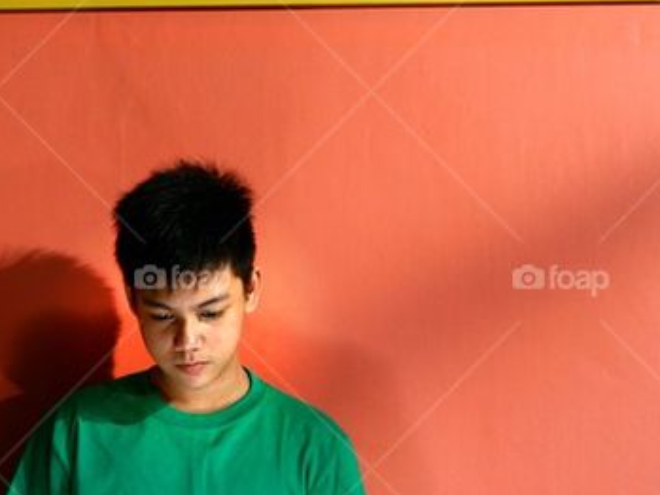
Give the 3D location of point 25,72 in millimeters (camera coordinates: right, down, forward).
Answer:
(-519, -300, 2571)

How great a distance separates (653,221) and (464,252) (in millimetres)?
324

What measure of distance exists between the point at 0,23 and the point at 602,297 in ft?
3.69

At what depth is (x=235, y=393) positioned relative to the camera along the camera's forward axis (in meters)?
2.46

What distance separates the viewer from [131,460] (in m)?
2.40

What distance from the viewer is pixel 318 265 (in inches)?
102

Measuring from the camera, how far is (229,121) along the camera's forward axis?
2605mm

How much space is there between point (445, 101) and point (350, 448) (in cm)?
62

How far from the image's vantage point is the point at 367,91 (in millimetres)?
2630

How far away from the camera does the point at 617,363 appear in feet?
8.66

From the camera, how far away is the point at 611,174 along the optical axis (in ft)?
8.75

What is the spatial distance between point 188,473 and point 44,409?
301 mm

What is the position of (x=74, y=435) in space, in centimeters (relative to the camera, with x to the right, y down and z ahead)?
(-41, 30, 242)

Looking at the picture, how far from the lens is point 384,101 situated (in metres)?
2.63

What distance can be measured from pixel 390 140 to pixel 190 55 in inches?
14.6

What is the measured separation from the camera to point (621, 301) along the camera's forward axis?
104 inches

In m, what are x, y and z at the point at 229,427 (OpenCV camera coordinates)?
(-0.16, 0.29, 2.43)

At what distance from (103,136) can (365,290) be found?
0.52 m
